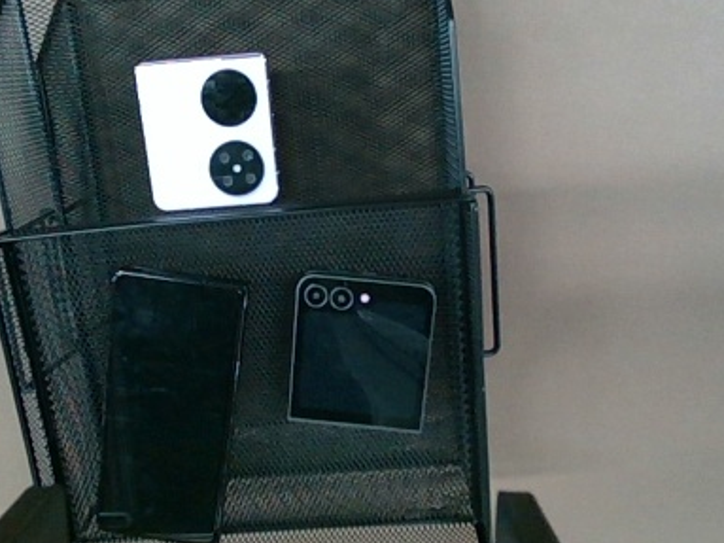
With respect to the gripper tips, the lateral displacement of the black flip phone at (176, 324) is 0.072 m to the left.
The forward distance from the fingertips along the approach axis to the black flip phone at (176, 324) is 0.228 m.
